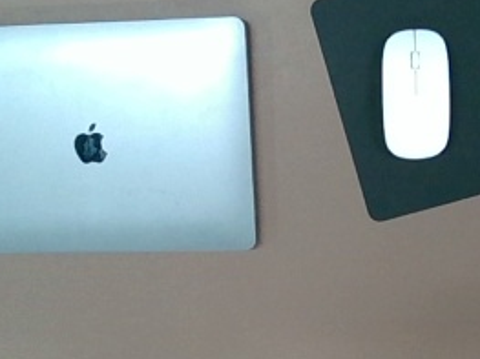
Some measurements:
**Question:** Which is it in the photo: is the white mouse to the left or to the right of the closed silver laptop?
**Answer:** right

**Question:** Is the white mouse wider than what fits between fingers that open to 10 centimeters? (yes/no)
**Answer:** no

